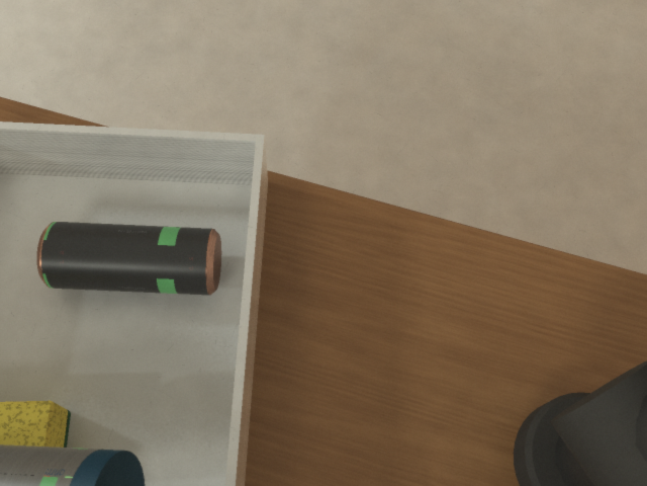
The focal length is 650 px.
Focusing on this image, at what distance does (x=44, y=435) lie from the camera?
446 millimetres

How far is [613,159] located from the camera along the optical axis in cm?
134.0

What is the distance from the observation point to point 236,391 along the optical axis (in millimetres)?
432

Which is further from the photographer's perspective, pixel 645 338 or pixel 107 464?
pixel 645 338

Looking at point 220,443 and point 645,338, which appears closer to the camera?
point 220,443

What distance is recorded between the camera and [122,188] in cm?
57.3

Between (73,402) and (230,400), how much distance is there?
0.120 m

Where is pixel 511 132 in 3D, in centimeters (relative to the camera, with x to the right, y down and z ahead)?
(39.2, -23.2, 135.8)

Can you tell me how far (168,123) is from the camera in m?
1.334

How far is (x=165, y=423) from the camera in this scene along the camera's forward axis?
492 millimetres

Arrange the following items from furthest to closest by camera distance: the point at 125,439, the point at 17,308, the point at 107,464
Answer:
1. the point at 17,308
2. the point at 125,439
3. the point at 107,464

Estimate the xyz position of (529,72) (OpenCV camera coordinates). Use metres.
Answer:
(0.451, -0.374, 1.424)

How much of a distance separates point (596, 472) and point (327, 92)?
1.105 metres

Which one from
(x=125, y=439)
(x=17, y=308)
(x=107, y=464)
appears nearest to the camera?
(x=107, y=464)

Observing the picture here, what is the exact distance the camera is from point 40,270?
0.492 m

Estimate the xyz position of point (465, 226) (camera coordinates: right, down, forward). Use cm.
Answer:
(12.6, -1.5, 57.4)

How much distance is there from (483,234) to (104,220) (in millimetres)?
330

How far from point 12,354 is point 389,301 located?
303mm

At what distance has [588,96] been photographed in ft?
4.604

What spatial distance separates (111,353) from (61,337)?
4.3 centimetres

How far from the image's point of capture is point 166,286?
0.500 meters

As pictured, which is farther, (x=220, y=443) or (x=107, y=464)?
(x=220, y=443)

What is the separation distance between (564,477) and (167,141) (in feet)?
1.268
